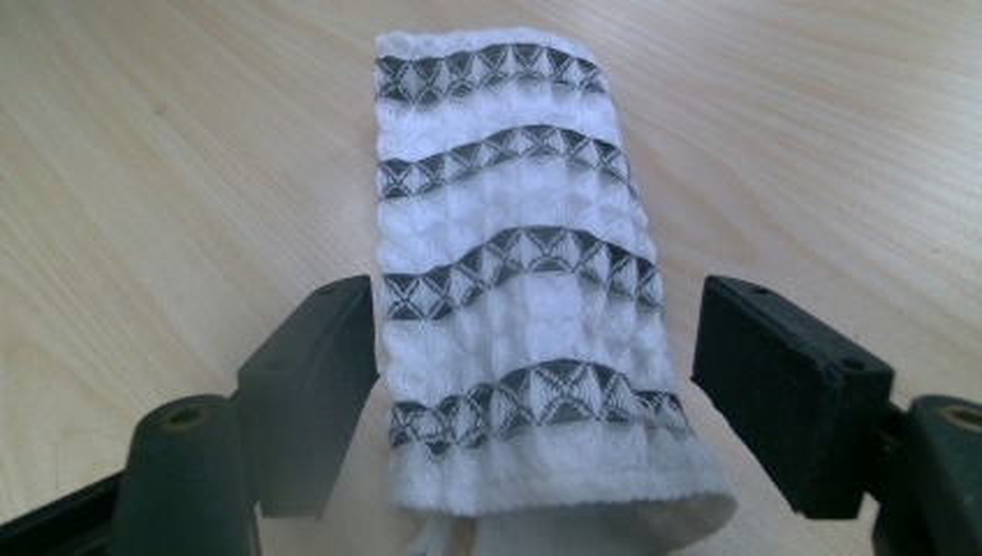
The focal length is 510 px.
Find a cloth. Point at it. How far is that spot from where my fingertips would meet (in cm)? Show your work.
Where the fingertips would meet: at (530, 307), depth ~ 11.2 cm
Cloth: at (543, 441), depth ~ 8.7 cm
Forward = object depth - fingertip depth = 8.7 - 11.2 = -2.5 cm
Right of the fingertips ~ 0.0 cm
Down from the fingertips ~ 2.2 cm
Distance = sqrt(forward**2 + right**2 + down**2) = sqrt((-2.5)**2 + 0.0**2 + 2.2**2) = 3.3 cm
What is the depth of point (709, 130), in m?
0.175
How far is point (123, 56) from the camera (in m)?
0.215
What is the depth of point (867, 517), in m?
0.102
